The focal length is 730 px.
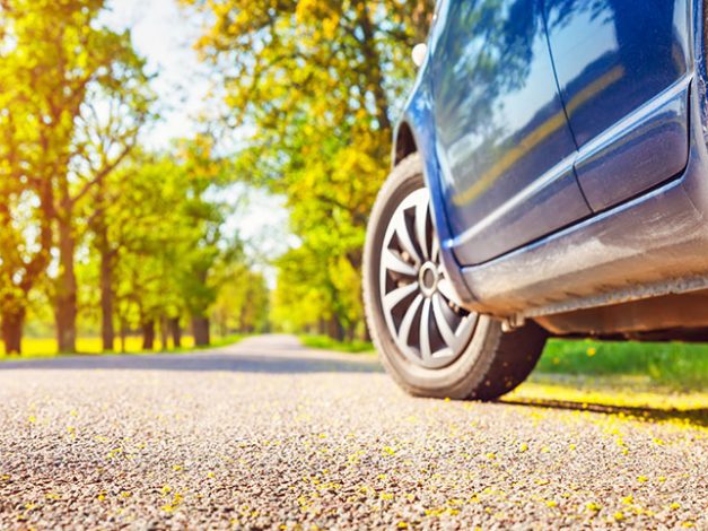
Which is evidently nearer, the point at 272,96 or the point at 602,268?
the point at 602,268

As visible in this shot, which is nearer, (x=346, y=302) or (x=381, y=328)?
(x=381, y=328)

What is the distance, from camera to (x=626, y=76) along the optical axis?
2007 millimetres

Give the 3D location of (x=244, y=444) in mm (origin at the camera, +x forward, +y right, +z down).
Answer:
(2512, -371, 609)

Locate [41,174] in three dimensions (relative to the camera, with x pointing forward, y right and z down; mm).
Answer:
(17865, -7464, -2172)

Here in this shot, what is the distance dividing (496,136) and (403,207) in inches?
50.8

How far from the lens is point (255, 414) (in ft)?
11.3

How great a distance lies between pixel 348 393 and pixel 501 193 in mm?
2091

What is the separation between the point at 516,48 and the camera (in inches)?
102

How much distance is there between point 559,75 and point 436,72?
1.12 meters

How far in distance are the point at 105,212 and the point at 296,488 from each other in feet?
75.0

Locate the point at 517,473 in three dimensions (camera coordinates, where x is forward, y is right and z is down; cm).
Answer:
(201, 45, 58)

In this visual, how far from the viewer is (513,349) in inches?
141

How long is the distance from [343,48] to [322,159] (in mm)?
5136

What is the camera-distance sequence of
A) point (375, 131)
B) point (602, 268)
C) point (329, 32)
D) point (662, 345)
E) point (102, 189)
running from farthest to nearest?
point (102, 189) → point (375, 131) → point (329, 32) → point (662, 345) → point (602, 268)

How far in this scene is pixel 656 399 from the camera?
459cm

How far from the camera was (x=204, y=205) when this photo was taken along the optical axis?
3125cm

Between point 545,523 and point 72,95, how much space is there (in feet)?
62.6

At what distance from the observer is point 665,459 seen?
2.19 metres

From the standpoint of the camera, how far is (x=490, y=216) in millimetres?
2973

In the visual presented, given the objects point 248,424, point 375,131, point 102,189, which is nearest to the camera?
point 248,424

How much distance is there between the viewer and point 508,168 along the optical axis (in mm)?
2724

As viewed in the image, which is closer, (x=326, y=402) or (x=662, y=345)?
(x=326, y=402)
